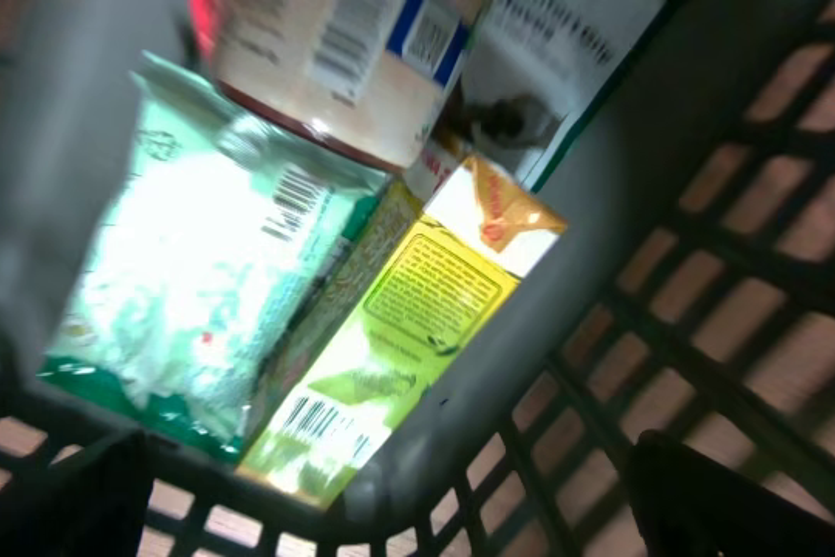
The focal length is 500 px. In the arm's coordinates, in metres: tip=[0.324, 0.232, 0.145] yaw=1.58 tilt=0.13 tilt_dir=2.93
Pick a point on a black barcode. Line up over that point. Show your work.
Black barcode: at (300, 191)
Going straight down, the gripper lands at: (377, 320)
Error right in the image: about -0.026 m
Error up in the image: about 0.035 m
Image right, in the arm's axes = (cos(yaw), sin(yaw)) = (cos(1.58), sin(1.58)) = (-0.009, 1.000)
Image up, in the arm's axes = (-sin(yaw), cos(yaw)) = (-1.000, -0.009)
Move = error right * image right + error up * image up = -0.026 * (-0.009, 1.000) + 0.035 * (-1.000, -0.009) = (-0.035, -0.026) m
Target = tip + move = (0.324, 0.232) + (-0.035, -0.026) = (0.289, 0.206) m
Distance to move = sqrt((-0.035)^2 + (-0.026)^2) = 0.044 m
Lined up to begin with (within 0.02 m)? 0.044 >= 0.02, so no
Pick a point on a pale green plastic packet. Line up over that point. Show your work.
Pale green plastic packet: at (224, 218)
Going straight down, the gripper lands at: (377, 320)
Error right in the image: about -0.052 m
Error up in the image: about 0.026 m
Image right, in the arm's axes = (cos(yaw), sin(yaw)) = (cos(1.58), sin(1.58)) = (-0.009, 1.000)
Image up, in the arm's axes = (-sin(yaw), cos(yaw)) = (-1.000, -0.009)
Move = error right * image right + error up * image up = -0.052 * (-0.009, 1.000) + 0.026 * (-1.000, -0.009) = (-0.026, -0.052) m
Target = tip + move = (0.324, 0.232) + (-0.026, -0.052) = (0.298, 0.180) m
Distance to move = sqrt((-0.026)^2 + (-0.052)^2) = 0.058 m
Lined up to begin with (within 0.02 m)? 0.058 >= 0.02, so no
